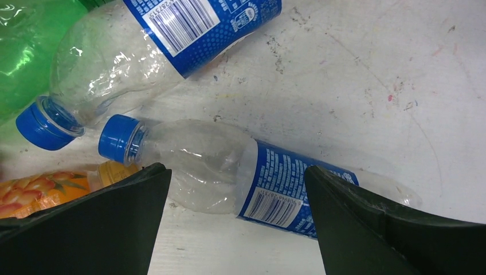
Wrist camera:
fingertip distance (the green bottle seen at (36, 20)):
138 mm
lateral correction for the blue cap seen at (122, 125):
Left
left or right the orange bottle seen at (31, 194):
Left
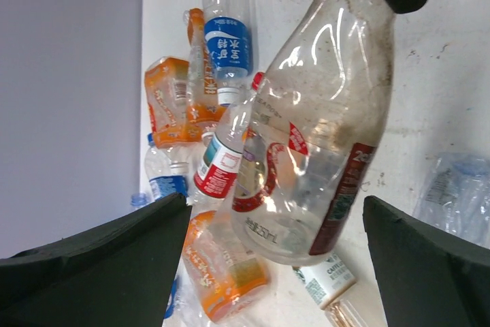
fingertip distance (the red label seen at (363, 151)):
54 mm
